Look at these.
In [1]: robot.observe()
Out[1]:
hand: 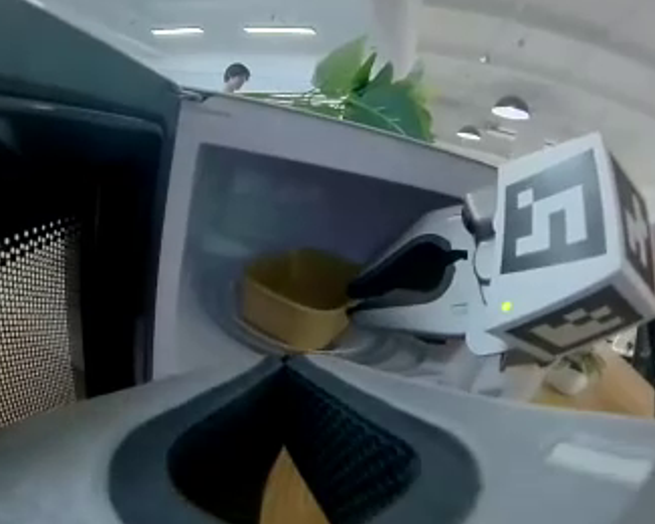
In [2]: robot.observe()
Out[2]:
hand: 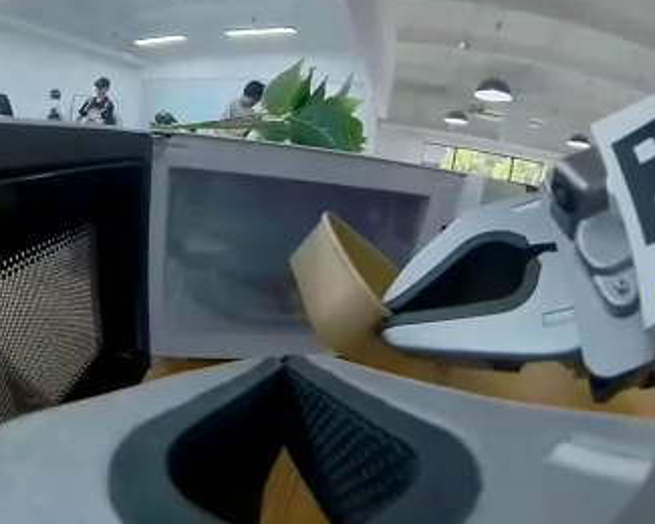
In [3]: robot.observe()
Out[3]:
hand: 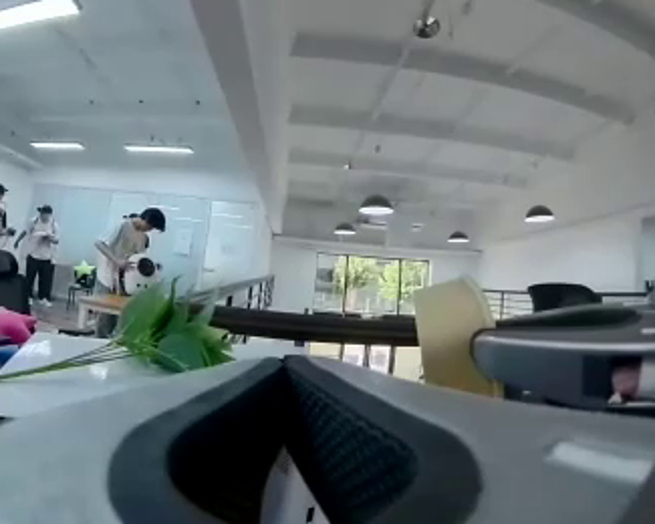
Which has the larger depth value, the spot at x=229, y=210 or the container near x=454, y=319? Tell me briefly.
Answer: The spot at x=229, y=210 lies farther out.
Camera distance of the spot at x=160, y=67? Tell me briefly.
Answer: Somewhere near 292.6 centimetres.
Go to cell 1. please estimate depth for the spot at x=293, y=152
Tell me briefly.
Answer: The spot at x=293, y=152 sits about 18.3 centimetres away.
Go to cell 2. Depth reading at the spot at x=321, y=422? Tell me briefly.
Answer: Estimated at 8.7 centimetres.
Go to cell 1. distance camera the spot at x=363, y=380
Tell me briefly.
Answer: It's about 9.1 centimetres away.
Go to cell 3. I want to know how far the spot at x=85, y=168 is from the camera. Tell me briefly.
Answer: It's 450.1 centimetres away.
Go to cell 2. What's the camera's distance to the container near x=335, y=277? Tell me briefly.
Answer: Approximately 19.1 centimetres.
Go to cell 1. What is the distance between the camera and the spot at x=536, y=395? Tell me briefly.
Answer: Looks like 34.3 centimetres.
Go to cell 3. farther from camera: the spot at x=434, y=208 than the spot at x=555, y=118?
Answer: yes
